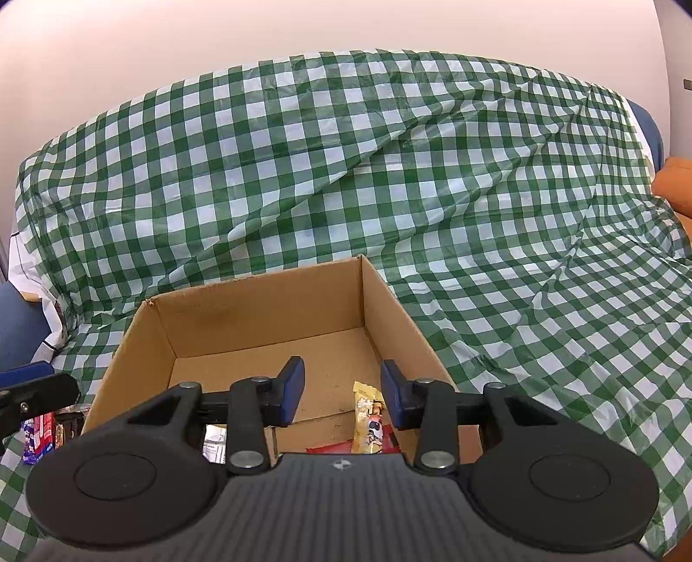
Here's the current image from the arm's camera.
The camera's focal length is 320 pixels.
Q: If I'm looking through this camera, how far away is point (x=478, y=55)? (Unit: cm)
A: about 60.5 centimeters
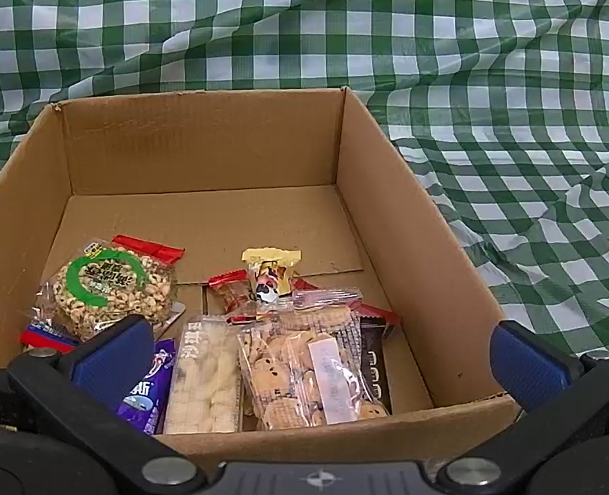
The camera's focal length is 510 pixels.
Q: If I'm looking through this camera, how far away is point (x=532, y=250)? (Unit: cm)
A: about 48.0 centimeters
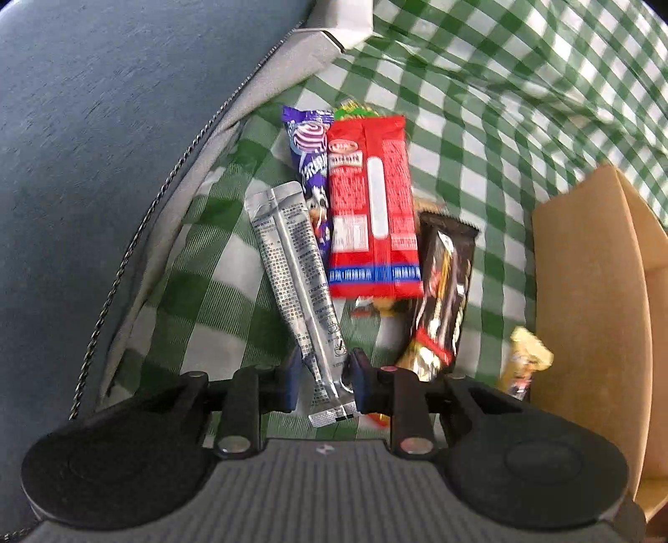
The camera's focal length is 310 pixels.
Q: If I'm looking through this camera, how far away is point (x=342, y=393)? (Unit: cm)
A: about 14.3 centimeters
